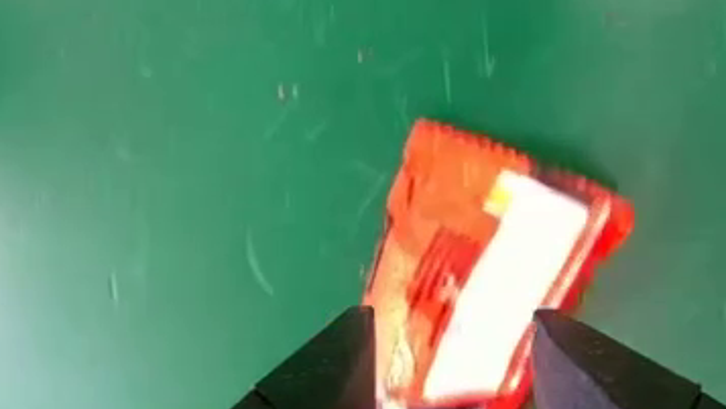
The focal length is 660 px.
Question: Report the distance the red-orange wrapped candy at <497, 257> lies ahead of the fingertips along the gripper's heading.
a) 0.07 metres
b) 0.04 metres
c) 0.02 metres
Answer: b)

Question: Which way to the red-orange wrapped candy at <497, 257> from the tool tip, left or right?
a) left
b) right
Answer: b)

